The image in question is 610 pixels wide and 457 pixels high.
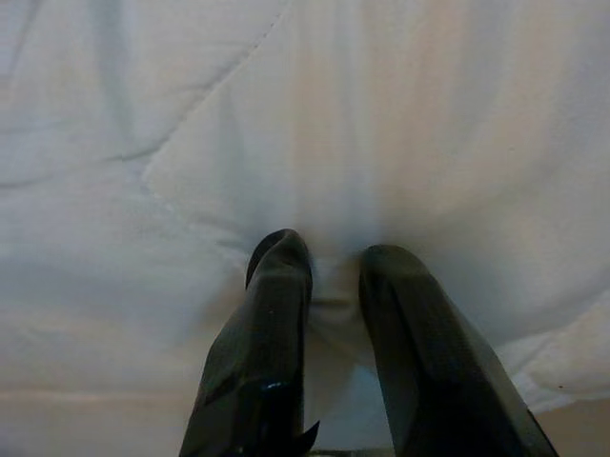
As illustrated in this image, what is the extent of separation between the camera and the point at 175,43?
0.297 feet

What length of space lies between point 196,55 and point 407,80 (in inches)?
2.05

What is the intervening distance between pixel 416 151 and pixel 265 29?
47 mm

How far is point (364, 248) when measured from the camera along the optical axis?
10.2 centimetres

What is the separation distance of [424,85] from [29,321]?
122mm

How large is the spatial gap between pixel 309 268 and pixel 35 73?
0.267 feet

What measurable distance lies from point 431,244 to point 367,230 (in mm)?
17

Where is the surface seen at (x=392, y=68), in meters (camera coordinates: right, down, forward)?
(0.022, -0.038, 0.094)

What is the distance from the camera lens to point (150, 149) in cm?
9.9

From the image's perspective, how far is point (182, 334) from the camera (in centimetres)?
10.0

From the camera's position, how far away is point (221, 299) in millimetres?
103

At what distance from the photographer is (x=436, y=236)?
99 millimetres

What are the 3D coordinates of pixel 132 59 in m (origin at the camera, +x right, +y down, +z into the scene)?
(-0.041, -0.039, 0.092)

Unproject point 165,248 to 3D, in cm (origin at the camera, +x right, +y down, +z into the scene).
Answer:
(-3.8, 0.7, 10.6)

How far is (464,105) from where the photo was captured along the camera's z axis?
9.4 cm

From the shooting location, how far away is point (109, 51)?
9.1 cm

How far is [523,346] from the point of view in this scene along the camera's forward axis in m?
0.10

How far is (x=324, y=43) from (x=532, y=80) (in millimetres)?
52
